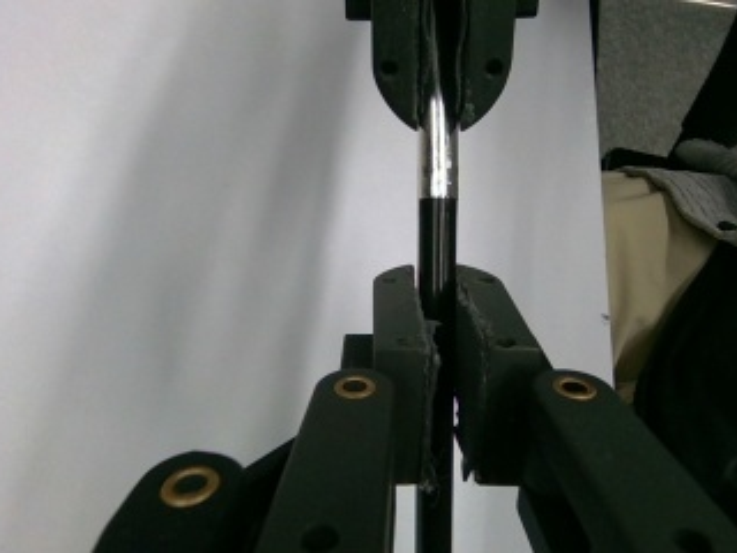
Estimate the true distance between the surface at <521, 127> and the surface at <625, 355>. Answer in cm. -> Straight line: 18 cm.
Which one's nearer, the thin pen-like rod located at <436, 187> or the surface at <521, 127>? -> The closer one is the thin pen-like rod located at <436, 187>.
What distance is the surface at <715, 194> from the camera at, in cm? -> Maybe 31 cm.
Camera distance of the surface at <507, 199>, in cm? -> Its depth is about 20 cm.
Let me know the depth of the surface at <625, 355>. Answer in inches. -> 12 in.
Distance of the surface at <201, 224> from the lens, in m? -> Its depth is about 0.20 m.
